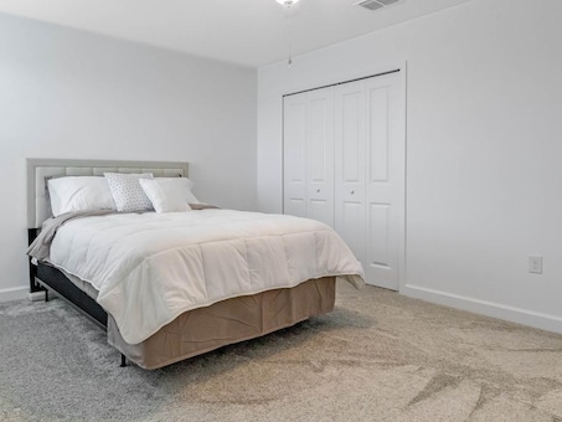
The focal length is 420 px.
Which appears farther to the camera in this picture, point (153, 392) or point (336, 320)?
point (336, 320)

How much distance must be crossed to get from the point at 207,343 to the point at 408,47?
2.96 meters

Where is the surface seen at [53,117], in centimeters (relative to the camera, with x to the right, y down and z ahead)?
(-201, -83, 353)

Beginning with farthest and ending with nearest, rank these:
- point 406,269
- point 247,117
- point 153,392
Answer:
point 247,117, point 406,269, point 153,392

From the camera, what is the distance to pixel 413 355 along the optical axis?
2.59m

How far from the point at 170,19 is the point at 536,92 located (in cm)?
283

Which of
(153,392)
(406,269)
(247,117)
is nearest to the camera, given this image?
(153,392)

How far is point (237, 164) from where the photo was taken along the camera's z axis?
16.7 ft

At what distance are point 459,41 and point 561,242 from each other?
164cm

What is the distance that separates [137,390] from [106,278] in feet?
1.84

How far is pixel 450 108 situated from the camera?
352 cm

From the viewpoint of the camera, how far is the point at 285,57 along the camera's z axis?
187 inches

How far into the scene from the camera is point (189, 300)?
2.13m

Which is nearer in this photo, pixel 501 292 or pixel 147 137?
pixel 501 292

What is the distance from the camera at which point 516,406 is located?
81.9 inches

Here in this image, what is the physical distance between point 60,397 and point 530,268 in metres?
3.06

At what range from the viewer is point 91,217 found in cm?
304

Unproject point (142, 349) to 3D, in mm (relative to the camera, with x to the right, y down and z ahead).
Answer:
(-679, 669, 2056)

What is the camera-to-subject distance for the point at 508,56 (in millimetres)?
3183

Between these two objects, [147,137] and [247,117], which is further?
[247,117]

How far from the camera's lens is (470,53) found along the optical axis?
337cm

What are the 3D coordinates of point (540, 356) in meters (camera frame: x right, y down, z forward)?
(1.46, 0.82, 2.66)

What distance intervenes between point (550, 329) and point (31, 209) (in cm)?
398
